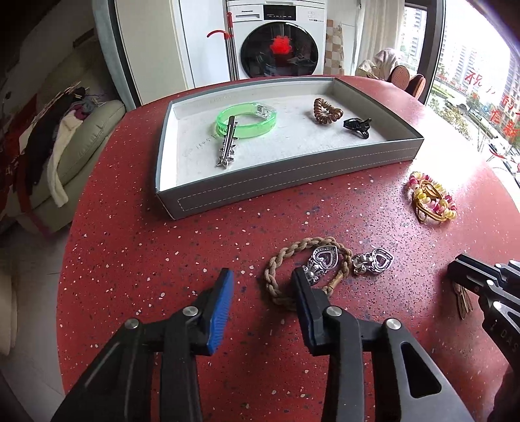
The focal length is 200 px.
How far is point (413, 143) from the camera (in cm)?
16.7
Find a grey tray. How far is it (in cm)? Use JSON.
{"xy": [292, 175], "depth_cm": 15.8}
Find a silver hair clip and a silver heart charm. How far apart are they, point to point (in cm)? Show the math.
Silver hair clip: at (227, 142), depth ≈ 19.0 cm
Silver heart charm: at (321, 259), depth ≈ 13.0 cm
Difference across the image ≈ 13.0 cm
Depth difference = 19.0 - 13.0 = 6.0 cm
Total distance = √(difference across the image² + depth difference²) = √(13.0² + 6.0²) = 14.3 cm
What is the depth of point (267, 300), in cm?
12.1
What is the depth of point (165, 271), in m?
0.135
